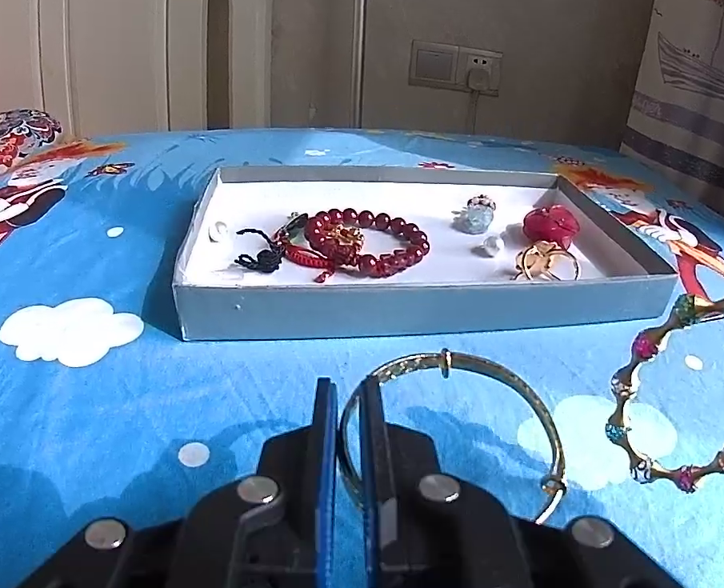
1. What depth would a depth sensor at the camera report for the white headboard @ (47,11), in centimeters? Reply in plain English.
Roughly 75.0 cm from the viewpoint.
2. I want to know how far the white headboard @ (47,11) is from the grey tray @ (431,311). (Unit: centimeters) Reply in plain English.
Around 104.1 cm.
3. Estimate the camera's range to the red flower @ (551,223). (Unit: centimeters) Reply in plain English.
33.1 cm or so.
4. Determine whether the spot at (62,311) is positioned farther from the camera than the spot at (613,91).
No
